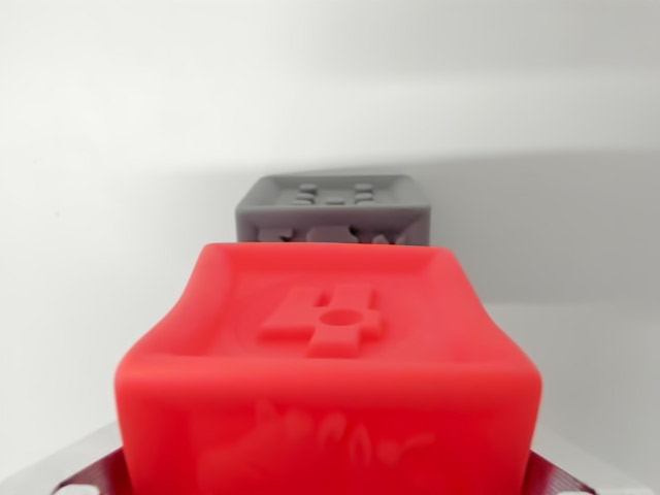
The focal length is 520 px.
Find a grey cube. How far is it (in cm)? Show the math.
Location: (285, 208)
Opposite edges: (236, 210), (429, 210)
Apparent size = 429 − 236 = 193 px
Real size ≈ 5.2 cm
Depth = focal length × real size ÷ apparent size = 520 × 5.2 ÷ 193 = 14.0 cm
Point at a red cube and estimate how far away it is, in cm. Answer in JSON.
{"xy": [337, 415], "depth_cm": 6.9}
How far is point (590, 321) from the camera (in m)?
0.206
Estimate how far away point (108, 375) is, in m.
0.214
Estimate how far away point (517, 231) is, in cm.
19.6
